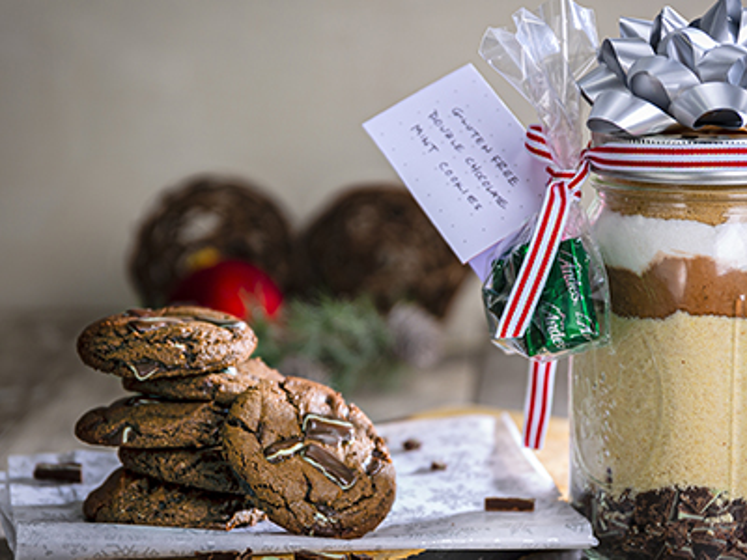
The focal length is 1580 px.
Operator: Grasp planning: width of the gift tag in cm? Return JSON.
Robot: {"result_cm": 5.0}
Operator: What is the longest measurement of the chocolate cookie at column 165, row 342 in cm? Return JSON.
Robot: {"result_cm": 6.6}
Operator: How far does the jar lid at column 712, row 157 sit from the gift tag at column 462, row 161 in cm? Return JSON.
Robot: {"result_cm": 10.3}
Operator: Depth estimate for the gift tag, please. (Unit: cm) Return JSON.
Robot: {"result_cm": 60.1}
